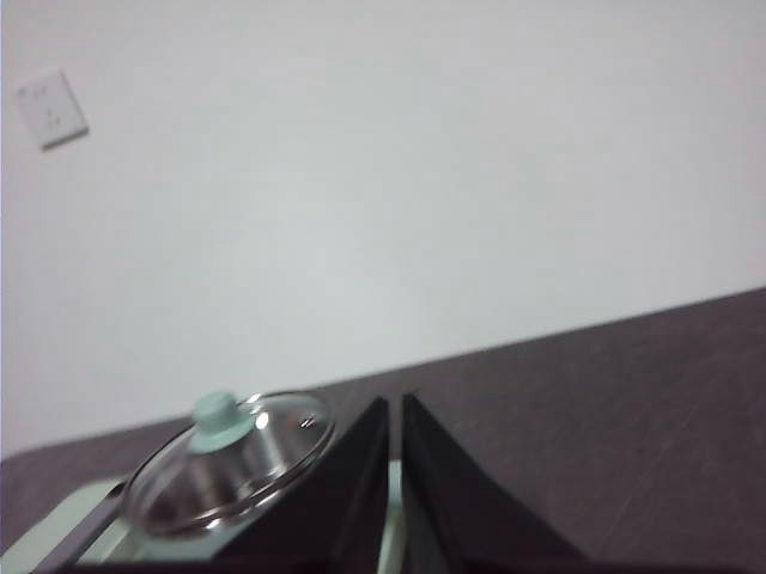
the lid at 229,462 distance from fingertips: 27.2 cm
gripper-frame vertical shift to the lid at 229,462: down 16.6 cm
